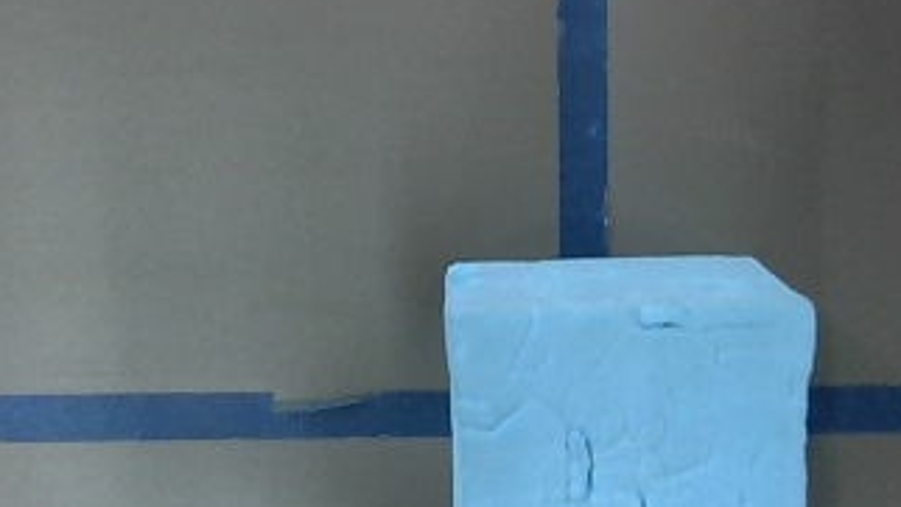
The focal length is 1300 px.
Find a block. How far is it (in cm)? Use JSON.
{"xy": [628, 390], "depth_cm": 20.6}
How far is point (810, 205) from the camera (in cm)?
26.0
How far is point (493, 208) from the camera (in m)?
0.263
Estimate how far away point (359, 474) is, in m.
0.270
